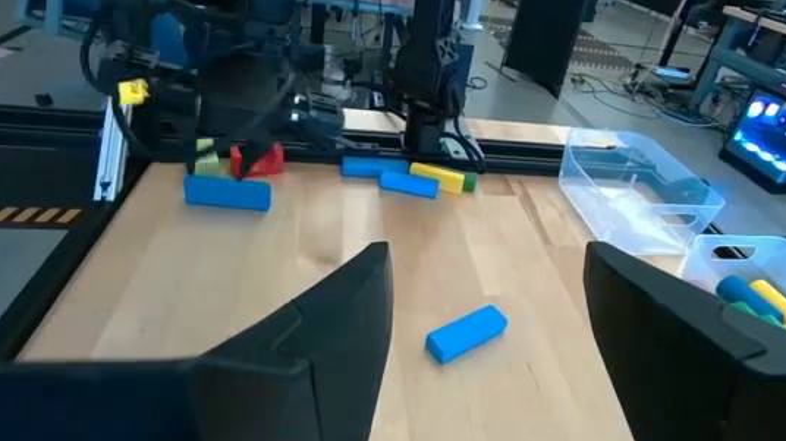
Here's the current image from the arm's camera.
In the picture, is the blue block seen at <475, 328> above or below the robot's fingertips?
below
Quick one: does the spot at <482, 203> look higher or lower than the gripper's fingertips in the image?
higher
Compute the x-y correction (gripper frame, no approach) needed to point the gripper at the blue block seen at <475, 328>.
right by 0.021 m, down by 0.212 m
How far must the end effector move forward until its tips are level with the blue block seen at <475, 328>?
0.259 m
